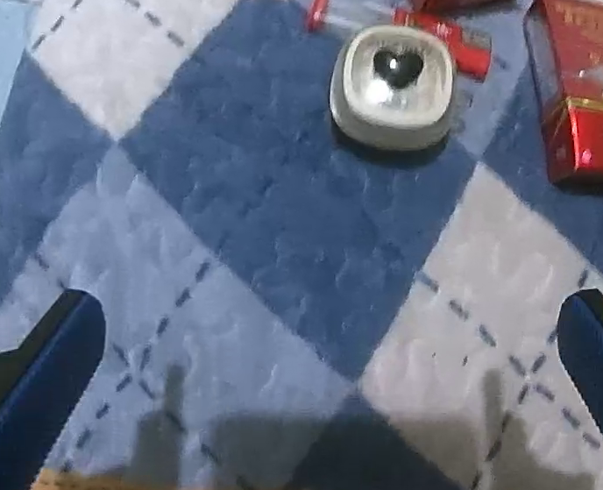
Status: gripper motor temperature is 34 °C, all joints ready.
Q1. How much distance separates the camera from the black heart at (397,65)?
A1. 183mm

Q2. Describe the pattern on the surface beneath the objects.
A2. It has an argyle pattern of blue and whitish diamonds crossed by dark dashed lines.

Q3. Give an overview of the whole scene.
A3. A small whitish container with a black heart on it sits near the top of a diamond-patterned surface, with several red items close by. Two dark blue gripper fingers reach in from the left and right edges, and a shadow falls across the bottom.

Q4. i need the depth for the spot at (453,27)
A4. 216mm

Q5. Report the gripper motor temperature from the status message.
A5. The gripper motor temperature is 34 °C.

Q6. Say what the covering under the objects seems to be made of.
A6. It seems to be made of soft, quilted fabric.

